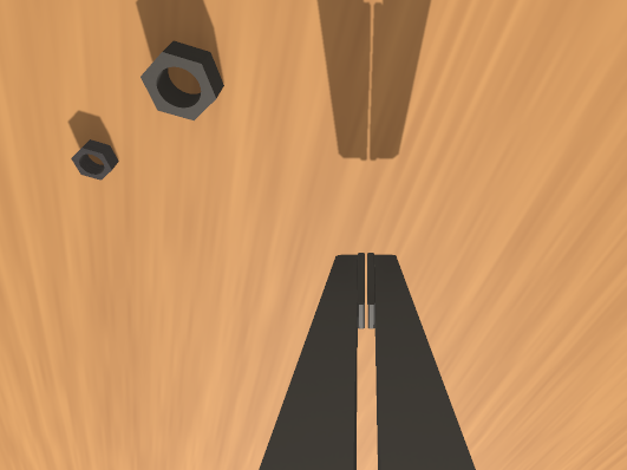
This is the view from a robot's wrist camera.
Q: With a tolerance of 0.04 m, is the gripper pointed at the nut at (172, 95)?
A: no
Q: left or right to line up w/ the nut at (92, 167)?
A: Left, as far as I can tell.
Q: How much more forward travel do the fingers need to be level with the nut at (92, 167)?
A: The nut at (92, 167): 1.6 cm.
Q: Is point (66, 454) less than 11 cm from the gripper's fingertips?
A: no
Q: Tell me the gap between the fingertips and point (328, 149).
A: approx 3.6 cm
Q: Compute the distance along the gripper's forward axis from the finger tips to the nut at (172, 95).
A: 1.5 cm in the pointing direction.
